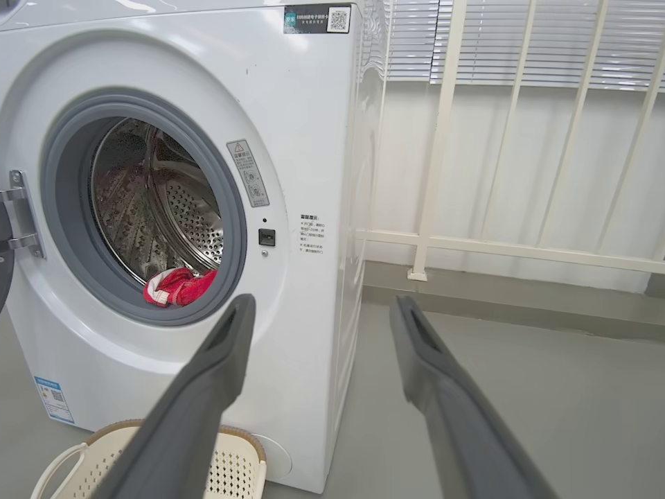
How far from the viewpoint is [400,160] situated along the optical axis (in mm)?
1417

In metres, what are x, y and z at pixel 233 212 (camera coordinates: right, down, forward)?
(-0.128, -0.047, 0.431)

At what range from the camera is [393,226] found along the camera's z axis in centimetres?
148.3

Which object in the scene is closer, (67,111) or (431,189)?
(67,111)

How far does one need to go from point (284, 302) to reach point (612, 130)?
4.473 feet

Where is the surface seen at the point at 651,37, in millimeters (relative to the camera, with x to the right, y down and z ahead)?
(981, -655, 1092)

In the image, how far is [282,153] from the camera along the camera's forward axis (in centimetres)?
38.3

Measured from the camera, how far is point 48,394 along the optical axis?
2.018ft

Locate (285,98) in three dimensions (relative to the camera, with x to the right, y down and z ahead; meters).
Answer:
(-0.051, -0.157, 0.365)

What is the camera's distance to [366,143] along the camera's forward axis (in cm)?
53.5

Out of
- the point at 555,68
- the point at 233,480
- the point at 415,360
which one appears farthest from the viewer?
the point at 555,68

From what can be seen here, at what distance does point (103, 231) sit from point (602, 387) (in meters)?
1.251

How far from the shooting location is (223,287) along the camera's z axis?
0.469m

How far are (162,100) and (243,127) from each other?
0.364 ft

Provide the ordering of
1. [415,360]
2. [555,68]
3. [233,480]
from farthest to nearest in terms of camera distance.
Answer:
1. [555,68]
2. [233,480]
3. [415,360]

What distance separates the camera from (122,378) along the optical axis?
0.549 metres

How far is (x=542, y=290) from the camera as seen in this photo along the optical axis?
1334mm

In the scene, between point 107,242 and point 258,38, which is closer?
point 258,38

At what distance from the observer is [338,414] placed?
2.071ft

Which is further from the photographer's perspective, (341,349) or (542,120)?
(542,120)

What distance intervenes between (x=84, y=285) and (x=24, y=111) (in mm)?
267

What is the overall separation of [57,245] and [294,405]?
0.453m

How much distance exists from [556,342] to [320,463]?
96.1 centimetres
